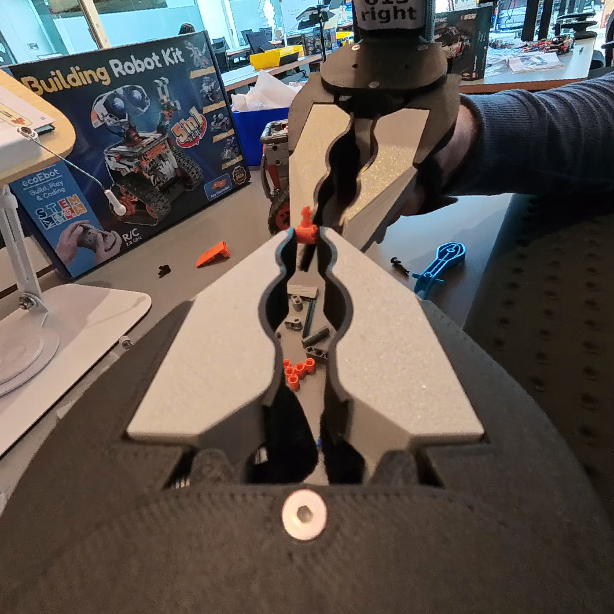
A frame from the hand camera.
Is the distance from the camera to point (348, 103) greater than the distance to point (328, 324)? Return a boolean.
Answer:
False
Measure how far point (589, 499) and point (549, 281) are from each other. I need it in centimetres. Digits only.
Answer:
25.9
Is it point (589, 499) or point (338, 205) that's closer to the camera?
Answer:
point (589, 499)
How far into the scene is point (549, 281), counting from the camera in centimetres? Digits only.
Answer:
26.9
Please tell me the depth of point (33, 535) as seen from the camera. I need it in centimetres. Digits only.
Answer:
5.5
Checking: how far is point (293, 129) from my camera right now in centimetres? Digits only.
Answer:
18.7
